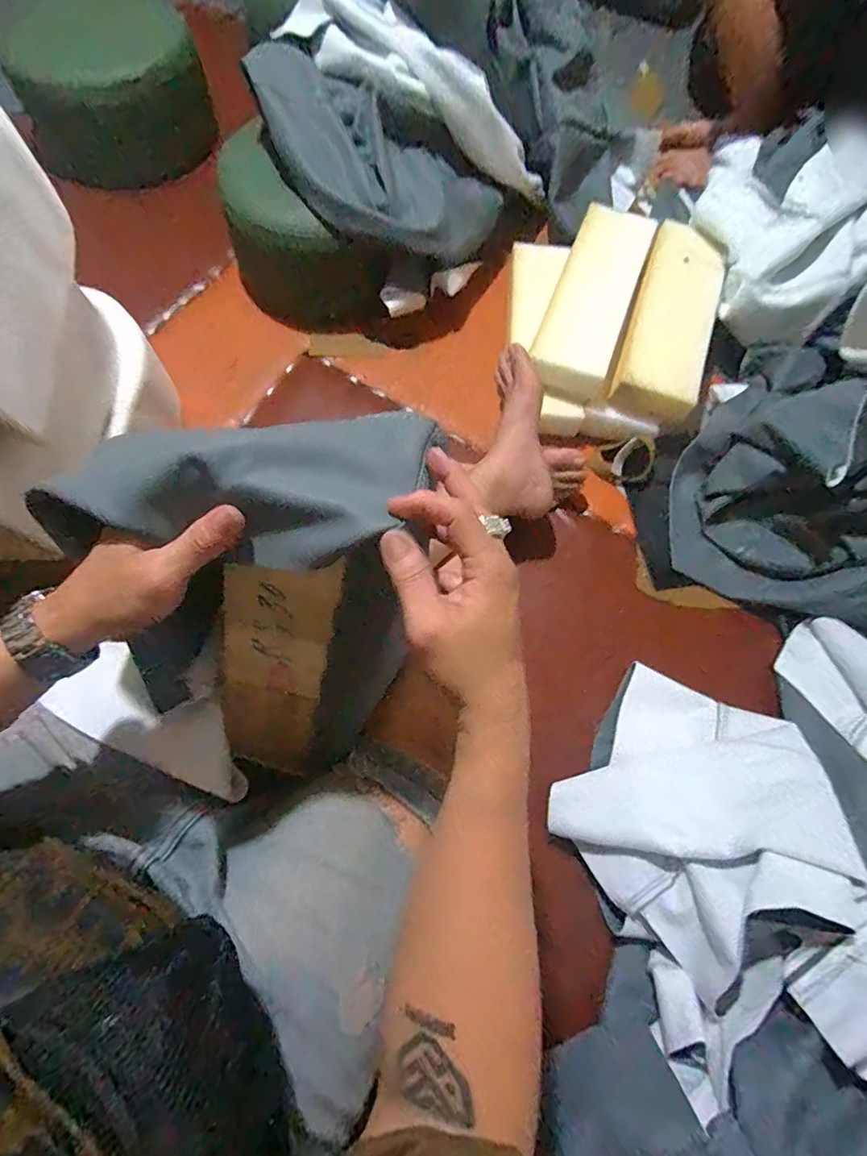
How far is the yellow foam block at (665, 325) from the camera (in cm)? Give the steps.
Edge pixels: (698, 231), (642, 418)
Actual size ≈ 31.9 cm
Apparent size = √((698 − 642)² + (418 − 231)²) = 195 px
Focal length ≈ 530 px
Distance from the camera = focal length × actual size ÷ apparent size = 530 × 31.9 ÷ 195 = 86.7 cm
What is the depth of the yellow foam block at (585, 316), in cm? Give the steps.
Edge pixels: (620, 212), (558, 397)
Actual size ≈ 32.3 cm
Apparent size = √((620 − 558)² + (397 − 212)²) = 195 px
Distance from the camera = focal length × actual size ÷ apparent size = 530 × 32.3 ÷ 195 = 87.8 cm
